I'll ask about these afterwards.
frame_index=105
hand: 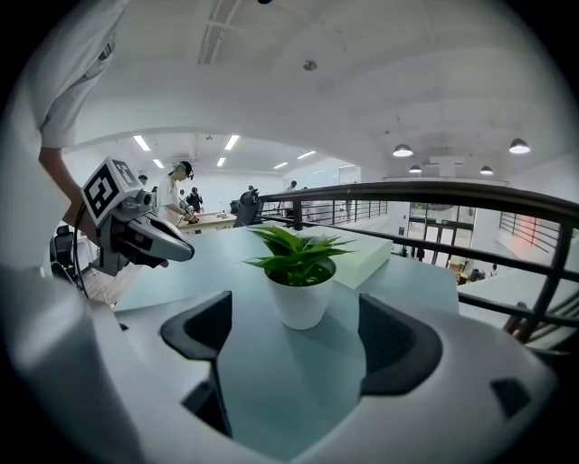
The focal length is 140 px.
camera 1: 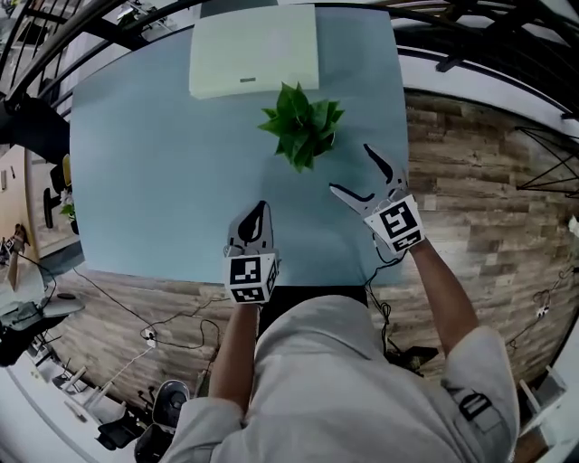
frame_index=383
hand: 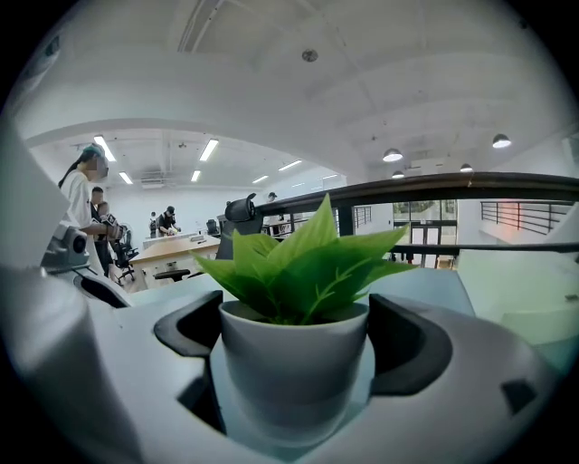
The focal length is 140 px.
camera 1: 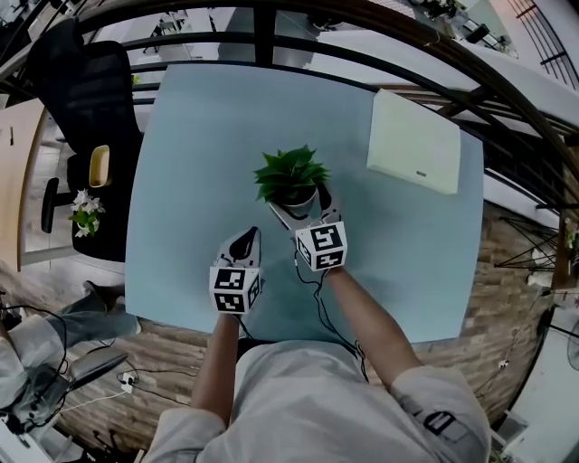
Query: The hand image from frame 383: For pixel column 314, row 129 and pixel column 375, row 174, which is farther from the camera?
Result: Pixel column 375, row 174.
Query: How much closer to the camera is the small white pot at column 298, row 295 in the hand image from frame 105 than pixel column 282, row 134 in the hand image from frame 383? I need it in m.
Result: 2.098 m.
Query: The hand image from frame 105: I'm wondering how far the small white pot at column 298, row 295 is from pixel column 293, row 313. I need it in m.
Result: 0.037 m.
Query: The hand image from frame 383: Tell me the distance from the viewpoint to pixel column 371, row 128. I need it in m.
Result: 3.309 m.
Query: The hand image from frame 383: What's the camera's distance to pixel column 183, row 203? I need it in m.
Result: 5.175 m.
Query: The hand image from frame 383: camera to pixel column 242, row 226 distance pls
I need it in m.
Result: 0.800 m.
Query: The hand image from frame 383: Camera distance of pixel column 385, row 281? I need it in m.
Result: 0.275 m.
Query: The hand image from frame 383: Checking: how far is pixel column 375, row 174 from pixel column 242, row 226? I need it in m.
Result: 6.914 m.
